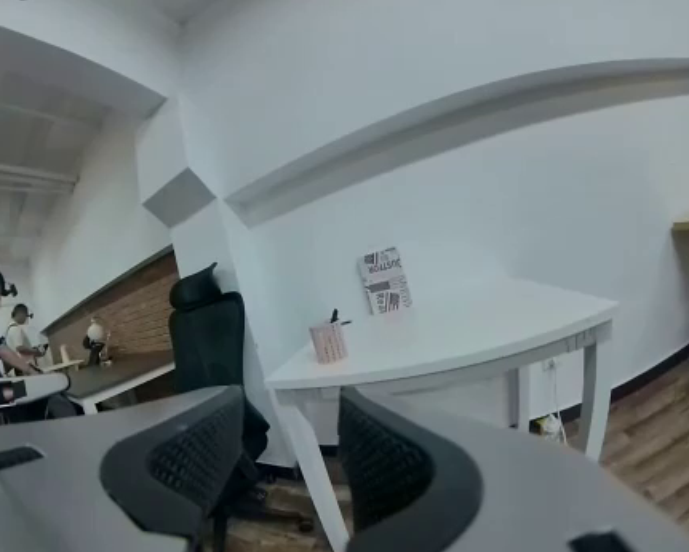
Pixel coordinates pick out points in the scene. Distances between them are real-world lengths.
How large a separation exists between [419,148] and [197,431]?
117.5 cm

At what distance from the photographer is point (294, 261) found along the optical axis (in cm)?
115.7

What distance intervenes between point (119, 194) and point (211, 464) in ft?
7.46

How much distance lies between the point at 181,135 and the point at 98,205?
1.56m

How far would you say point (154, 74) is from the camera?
0.82 meters

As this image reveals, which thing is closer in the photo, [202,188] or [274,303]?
[202,188]

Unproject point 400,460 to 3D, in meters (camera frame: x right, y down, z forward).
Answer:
(0.020, 0.059, 0.069)

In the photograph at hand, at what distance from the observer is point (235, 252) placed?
1060 millimetres

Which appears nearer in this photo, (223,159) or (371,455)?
(371,455)

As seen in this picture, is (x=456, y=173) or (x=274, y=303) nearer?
(x=456, y=173)

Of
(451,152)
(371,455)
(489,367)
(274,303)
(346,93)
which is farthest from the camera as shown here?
(274,303)

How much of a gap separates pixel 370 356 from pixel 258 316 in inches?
27.24

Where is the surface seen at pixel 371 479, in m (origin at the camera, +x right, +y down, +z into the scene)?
(0.014, 0.078, 0.080)

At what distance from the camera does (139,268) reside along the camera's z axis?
1401 millimetres

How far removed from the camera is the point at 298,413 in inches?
22.58

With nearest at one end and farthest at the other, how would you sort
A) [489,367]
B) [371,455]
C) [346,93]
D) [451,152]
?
1. [371,455]
2. [489,367]
3. [346,93]
4. [451,152]

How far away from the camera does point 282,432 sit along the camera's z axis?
3.313 ft

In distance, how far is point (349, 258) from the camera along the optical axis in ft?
3.59

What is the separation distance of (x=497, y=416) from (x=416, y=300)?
66.7 cm

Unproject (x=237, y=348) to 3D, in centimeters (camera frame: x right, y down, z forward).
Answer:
(-40.7, 28.5, 85.5)

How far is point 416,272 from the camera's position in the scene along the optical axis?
1034mm

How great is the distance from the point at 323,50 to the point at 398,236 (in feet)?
3.05

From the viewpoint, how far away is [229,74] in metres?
1.00
